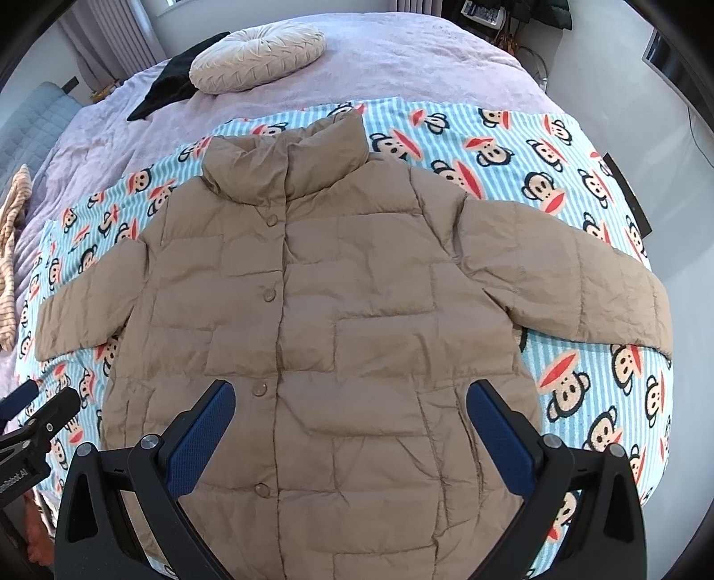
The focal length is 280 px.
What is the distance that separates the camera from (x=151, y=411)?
234 mm

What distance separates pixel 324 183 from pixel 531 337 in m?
0.315

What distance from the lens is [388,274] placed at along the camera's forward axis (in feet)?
0.905

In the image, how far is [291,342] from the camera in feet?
0.845

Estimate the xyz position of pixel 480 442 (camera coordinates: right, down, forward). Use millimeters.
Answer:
(124, 131, 215)

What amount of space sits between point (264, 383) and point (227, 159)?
32.1cm

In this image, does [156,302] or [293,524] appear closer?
[293,524]

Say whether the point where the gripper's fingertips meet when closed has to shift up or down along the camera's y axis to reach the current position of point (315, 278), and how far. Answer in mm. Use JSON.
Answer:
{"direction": "up", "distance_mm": 64}

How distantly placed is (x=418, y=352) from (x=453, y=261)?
10.9cm

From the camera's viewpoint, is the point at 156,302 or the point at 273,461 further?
the point at 156,302

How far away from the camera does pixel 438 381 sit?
238 millimetres

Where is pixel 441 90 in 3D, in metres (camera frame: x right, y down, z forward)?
(0.196, -0.457, 0.430)

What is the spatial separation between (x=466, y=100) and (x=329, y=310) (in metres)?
0.513

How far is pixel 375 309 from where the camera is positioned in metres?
0.268

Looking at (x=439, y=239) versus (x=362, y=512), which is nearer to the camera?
(x=362, y=512)

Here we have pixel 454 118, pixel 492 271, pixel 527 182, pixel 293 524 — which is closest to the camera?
pixel 293 524

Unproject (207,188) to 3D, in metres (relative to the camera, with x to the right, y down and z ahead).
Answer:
(-0.211, -0.172, 0.341)

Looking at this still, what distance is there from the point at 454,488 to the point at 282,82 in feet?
2.674

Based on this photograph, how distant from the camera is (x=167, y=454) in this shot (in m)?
0.061

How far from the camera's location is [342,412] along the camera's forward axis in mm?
231

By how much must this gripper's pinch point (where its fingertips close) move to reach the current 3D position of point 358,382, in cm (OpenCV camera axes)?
(0.7, 3.3, 11.2)

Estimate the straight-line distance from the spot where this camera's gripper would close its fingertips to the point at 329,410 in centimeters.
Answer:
12.0

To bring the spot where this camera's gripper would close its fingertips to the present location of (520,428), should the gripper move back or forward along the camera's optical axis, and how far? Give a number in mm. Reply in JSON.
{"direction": "back", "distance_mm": 57}

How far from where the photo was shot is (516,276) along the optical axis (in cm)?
26.6

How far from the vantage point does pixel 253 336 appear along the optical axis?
26.5 centimetres

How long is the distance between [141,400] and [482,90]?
82.0cm

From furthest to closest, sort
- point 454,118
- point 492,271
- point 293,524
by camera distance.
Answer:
point 454,118 > point 492,271 > point 293,524
